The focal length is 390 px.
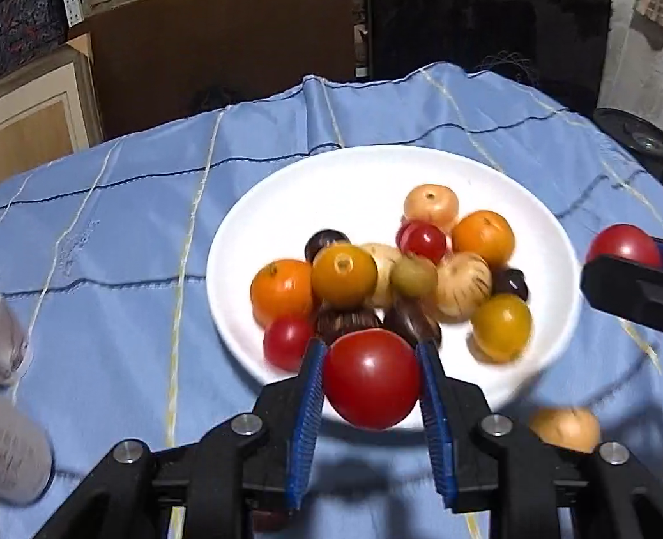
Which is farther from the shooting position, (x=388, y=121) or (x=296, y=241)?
(x=388, y=121)

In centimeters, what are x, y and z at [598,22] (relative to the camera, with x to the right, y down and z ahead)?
(100.7, -95.6, 102.9)

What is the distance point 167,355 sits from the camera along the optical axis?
254mm

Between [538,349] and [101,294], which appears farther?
[101,294]

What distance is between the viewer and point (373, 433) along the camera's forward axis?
21.1cm

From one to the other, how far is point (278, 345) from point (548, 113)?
1.573 feet

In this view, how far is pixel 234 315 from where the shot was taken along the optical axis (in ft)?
0.79

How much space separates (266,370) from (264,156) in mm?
278

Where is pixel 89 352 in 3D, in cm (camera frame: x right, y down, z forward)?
(-18.7, 6.5, 25.6)

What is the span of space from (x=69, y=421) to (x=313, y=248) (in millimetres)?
220

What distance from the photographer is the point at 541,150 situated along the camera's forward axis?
39.5cm

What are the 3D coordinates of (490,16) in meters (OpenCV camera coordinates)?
(0.494, -0.816, 0.999)

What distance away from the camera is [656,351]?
21.4 cm

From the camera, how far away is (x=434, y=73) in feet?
1.66

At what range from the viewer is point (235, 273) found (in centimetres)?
27.0

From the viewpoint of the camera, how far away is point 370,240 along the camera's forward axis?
308mm

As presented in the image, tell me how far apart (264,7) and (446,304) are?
44.25 inches

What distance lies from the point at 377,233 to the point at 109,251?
0.821 feet

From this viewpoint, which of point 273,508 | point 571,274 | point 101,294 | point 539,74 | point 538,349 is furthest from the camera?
point 539,74

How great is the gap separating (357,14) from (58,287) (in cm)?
116.1

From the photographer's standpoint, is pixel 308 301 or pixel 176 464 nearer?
pixel 176 464

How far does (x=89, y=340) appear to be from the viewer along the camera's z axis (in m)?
0.26

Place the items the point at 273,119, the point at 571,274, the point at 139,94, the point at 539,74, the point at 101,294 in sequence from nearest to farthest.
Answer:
the point at 571,274 → the point at 101,294 → the point at 273,119 → the point at 139,94 → the point at 539,74
